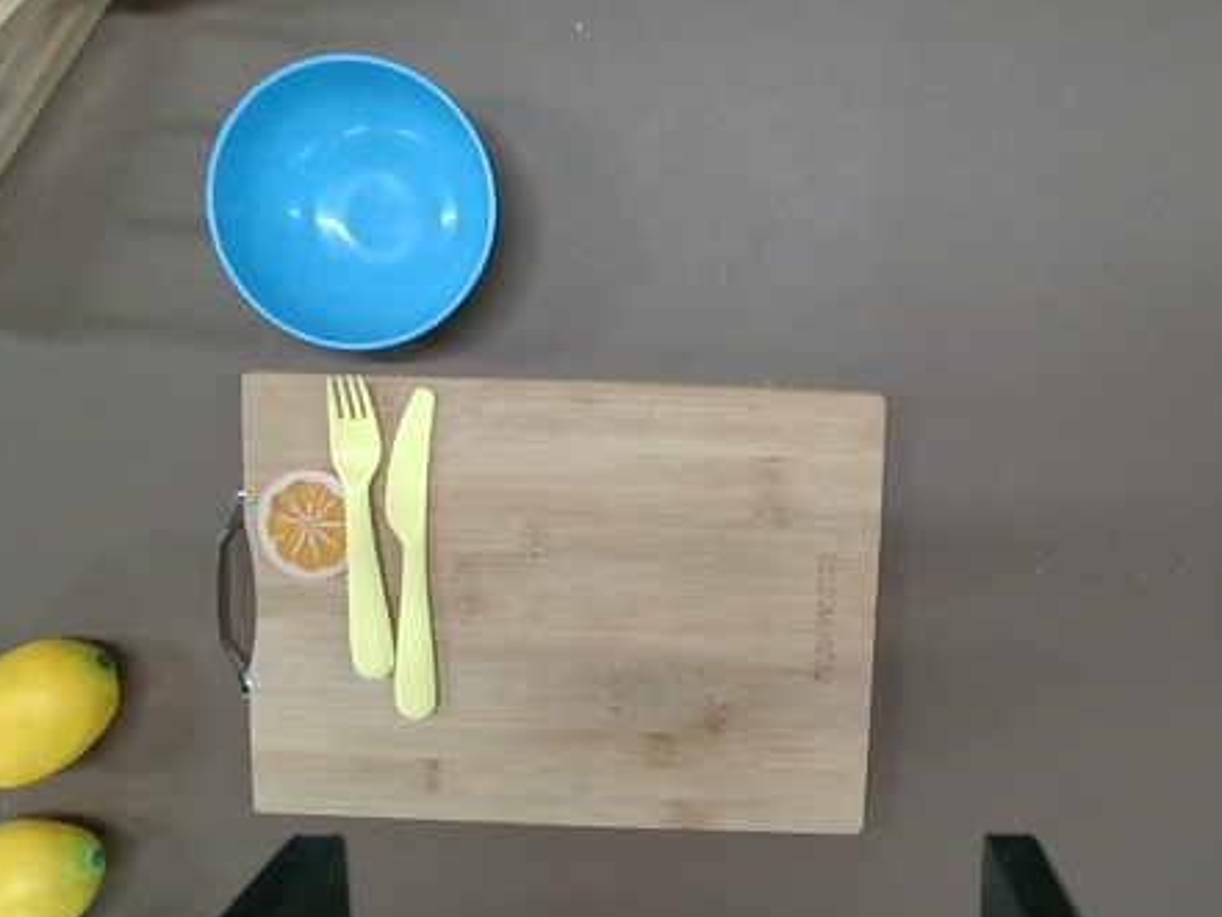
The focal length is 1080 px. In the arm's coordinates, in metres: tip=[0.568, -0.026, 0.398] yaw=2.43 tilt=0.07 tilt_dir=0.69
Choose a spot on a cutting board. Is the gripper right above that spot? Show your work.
Cutting board: at (655, 552)
Spot straight below the gripper: (724, 453)
Offset right in the picture ≈ -0.037 m
Offset up in the picture ≈ -0.050 m
Picture right, in the arm's axes = (cos(yaw), sin(yaw)) = (cos(2.43), sin(2.43)) = (-0.757, 0.653)
Picture up, in the arm's axes = (-sin(yaw), cos(yaw)) = (-0.653, -0.757)
Move = offset right * picture right + offset up * picture up = -0.037 * (-0.757, 0.653) + (-0.050) * (-0.653, -0.757) = (0.061, 0.014) m
Goal = tip + move = (0.568, -0.026) + (0.061, 0.014) = (0.629, -0.012) m
Length of the move = sqrt(0.061^2 + 0.014^2) = 0.063 m
Lined up (within 0.02 m)? 0.063 >= 0.02, so no
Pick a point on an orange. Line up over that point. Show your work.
Orange: at (303, 502)
Spot straight below the gripper: (724, 453)
Offset right in the picture ≈ -0.217 m
Offset up in the picture ≈ -0.019 m
Picture right, in the arm's axes = (cos(yaw), sin(yaw)) = (cos(2.43), sin(2.43)) = (-0.757, 0.653)
Picture up, in the arm's axes = (-sin(yaw), cos(yaw)) = (-0.653, -0.757)
Move = offset right * picture right + offset up * picture up = -0.217 * (-0.757, 0.653) + (-0.019) * (-0.653, -0.757) = (0.177, -0.127) m
Goal = tip + move = (0.568, -0.026) + (0.177, -0.127) = (0.745, -0.153) m
Length of the move = sqrt(0.177^2 + (-0.127)^2) = 0.218 m
Lined up before the move (within 0.02 m)? 0.218 >= 0.02, so no
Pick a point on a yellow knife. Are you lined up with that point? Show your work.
Yellow knife: at (408, 469)
Spot straight below the gripper: (724, 453)
Offset right in the picture ≈ -0.162 m
Offset up in the picture ≈ -0.004 m
Picture right, in the arm's axes = (cos(yaw), sin(yaw)) = (cos(2.43), sin(2.43)) = (-0.757, 0.653)
Picture up, in the arm's axes = (-sin(yaw), cos(yaw)) = (-0.653, -0.757)
Move = offset right * picture right + offset up * picture up = -0.162 * (-0.757, 0.653) + (-0.004) * (-0.653, -0.757) = (0.125, -0.103) m
Goal = tip + move = (0.568, -0.026) + (0.125, -0.103) = (0.693, -0.129) m
Length of the move = sqrt(0.125^2 + (-0.103)^2) = 0.162 m
Lined up (within 0.02 m)? 0.162 >= 0.02, so no
